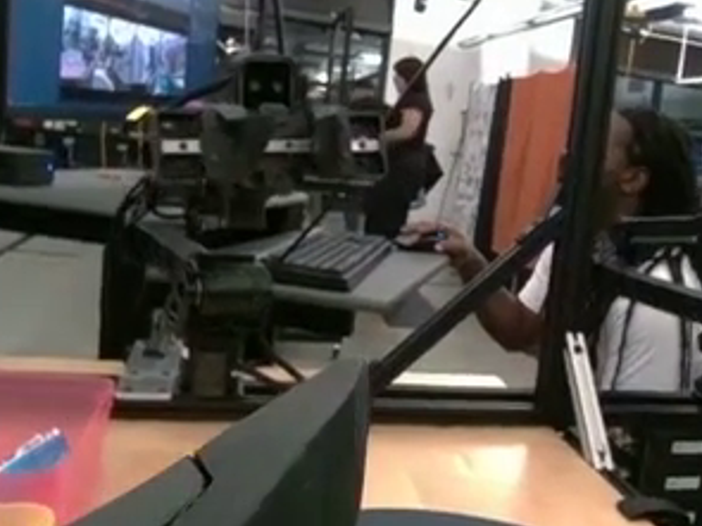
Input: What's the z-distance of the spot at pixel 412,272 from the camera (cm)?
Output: 128.4 cm
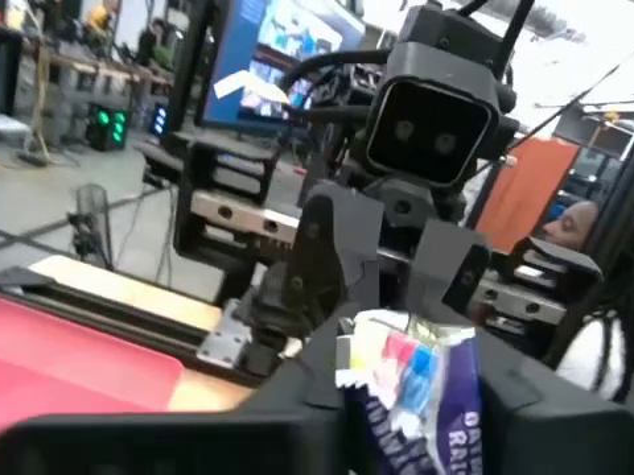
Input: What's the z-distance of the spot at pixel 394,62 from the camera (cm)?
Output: 18.2 cm
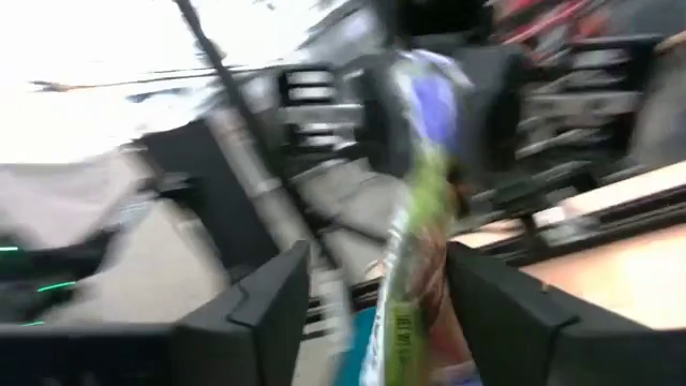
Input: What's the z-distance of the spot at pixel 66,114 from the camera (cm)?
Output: 312.5 cm
